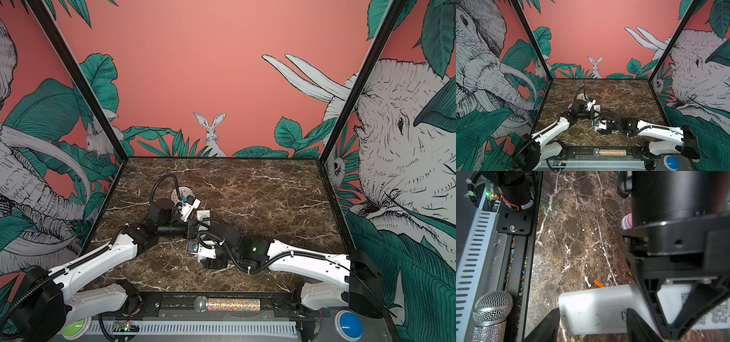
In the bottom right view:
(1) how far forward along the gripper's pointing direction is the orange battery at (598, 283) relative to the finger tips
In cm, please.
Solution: 14.6 cm
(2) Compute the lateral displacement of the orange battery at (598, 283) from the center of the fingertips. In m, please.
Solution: right by 0.022 m
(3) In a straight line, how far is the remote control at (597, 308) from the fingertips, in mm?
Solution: 10 mm
